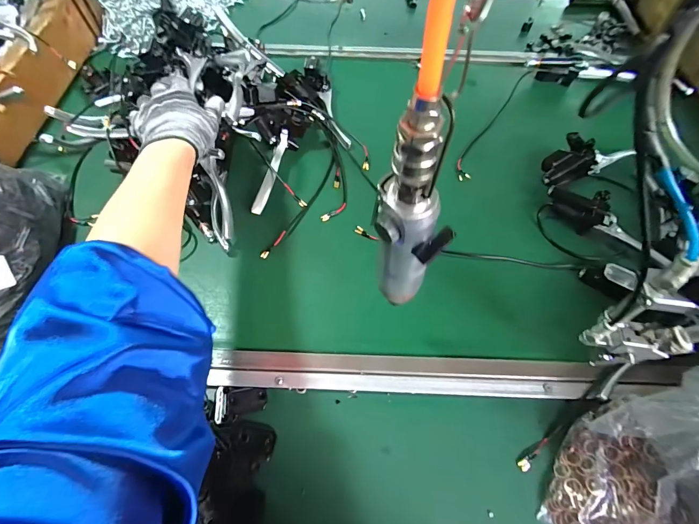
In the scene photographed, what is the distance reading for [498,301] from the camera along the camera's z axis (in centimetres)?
47.3

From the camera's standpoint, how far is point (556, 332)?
0.42 m

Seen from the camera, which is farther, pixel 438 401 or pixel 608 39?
pixel 608 39

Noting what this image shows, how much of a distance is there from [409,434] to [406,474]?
3.8cm

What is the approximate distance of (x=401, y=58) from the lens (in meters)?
0.71

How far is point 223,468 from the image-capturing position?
36.0cm

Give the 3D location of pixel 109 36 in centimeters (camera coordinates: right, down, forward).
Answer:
(-48.3, -45.7, 71.5)

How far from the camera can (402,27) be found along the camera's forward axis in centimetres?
83.1

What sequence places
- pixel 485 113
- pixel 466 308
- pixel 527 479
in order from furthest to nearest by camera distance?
pixel 485 113 → pixel 466 308 → pixel 527 479

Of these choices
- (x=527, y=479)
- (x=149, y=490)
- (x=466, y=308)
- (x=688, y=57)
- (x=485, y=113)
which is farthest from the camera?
(x=688, y=57)

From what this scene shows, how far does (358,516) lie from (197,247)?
377 mm

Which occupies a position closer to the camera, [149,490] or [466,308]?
[149,490]

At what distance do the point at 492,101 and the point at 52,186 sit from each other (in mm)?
711

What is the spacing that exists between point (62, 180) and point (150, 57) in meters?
0.23

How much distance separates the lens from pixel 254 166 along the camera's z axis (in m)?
0.54

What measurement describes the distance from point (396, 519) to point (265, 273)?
31.4 centimetres

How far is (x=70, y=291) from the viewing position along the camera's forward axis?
0.21 meters

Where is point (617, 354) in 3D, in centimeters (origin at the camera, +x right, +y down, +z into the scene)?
(23.6, 8.2, 31.4)

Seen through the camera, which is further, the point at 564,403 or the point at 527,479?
the point at 564,403

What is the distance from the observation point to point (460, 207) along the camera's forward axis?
0.56 m

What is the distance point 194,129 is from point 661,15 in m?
1.03

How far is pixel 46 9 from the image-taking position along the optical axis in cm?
60.6

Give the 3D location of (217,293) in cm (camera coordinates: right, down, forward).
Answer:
(-17.2, 4.1, 46.2)
